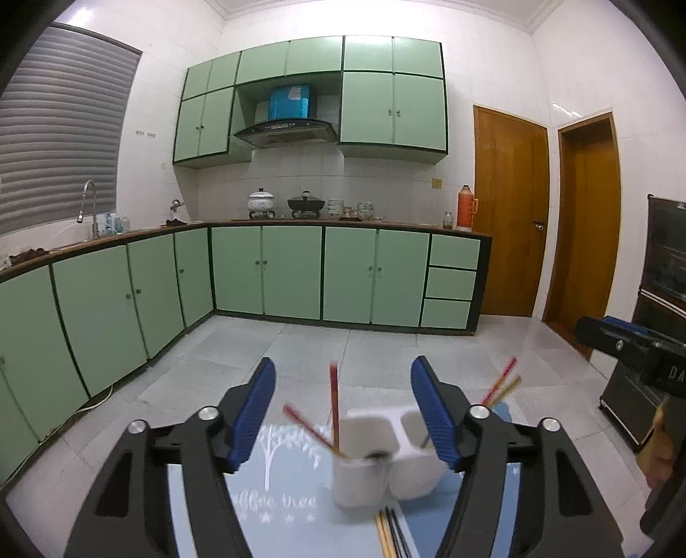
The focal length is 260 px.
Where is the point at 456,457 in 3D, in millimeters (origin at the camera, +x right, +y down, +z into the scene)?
(36, 53, 67)

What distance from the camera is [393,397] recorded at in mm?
1214

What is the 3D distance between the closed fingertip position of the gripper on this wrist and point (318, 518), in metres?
0.272

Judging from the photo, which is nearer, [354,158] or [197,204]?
[354,158]

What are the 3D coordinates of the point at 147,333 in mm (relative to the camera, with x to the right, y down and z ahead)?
(-1147, 240, 1207)

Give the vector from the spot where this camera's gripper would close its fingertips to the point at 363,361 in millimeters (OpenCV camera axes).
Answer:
(119, 378, 1405)

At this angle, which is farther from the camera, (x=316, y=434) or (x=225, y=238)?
(x=225, y=238)

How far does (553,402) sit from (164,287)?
243.7cm

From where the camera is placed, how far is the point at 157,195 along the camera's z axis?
1731mm

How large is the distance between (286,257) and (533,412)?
1858 millimetres

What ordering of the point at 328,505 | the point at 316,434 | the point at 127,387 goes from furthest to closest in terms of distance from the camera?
the point at 127,387, the point at 328,505, the point at 316,434

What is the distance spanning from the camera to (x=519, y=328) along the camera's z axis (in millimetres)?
2008

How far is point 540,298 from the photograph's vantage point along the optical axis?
219.1 centimetres

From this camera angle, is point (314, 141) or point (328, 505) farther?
point (314, 141)

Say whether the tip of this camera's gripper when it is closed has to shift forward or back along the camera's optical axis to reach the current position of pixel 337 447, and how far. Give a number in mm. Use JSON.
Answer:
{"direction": "forward", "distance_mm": 85}

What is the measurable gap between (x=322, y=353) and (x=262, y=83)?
7.097 ft

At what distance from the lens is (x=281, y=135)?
1.797 meters

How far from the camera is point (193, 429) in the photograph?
69 millimetres

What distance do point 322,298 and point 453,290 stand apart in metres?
0.950

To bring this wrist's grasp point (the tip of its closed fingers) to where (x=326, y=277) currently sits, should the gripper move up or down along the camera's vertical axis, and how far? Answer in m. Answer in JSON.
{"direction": "up", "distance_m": 0.134}

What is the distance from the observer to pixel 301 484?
288 mm

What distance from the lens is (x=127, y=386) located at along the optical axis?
100.6 centimetres

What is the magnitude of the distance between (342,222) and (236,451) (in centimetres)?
174.1

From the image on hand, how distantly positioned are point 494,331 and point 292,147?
2398 mm

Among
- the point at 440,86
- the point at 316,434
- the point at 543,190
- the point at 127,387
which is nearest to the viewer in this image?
the point at 316,434

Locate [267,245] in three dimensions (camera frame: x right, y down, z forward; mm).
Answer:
(-557, -339, 1840)

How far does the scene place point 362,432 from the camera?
27.6cm
